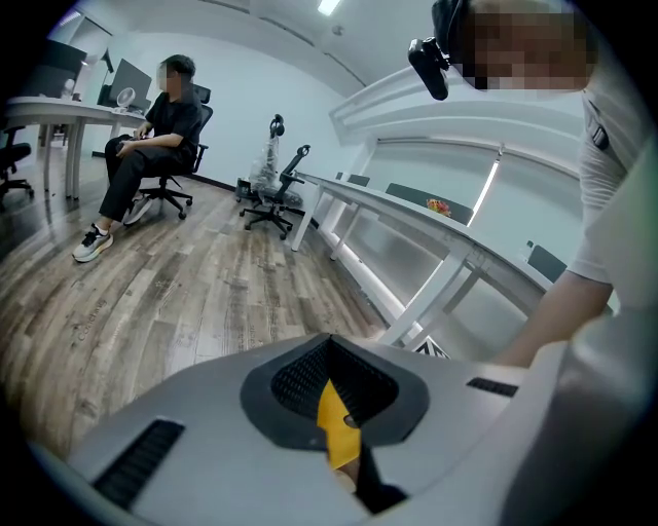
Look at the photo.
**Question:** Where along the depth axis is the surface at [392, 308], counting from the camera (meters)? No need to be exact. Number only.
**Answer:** 1.26

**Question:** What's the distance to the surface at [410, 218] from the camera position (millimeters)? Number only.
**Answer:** 522

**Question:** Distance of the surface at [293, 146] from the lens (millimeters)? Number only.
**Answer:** 2366

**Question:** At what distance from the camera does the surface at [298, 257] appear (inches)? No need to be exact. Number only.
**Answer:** 58

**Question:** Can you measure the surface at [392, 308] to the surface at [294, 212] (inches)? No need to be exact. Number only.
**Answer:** 102

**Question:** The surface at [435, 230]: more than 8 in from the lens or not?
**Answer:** yes

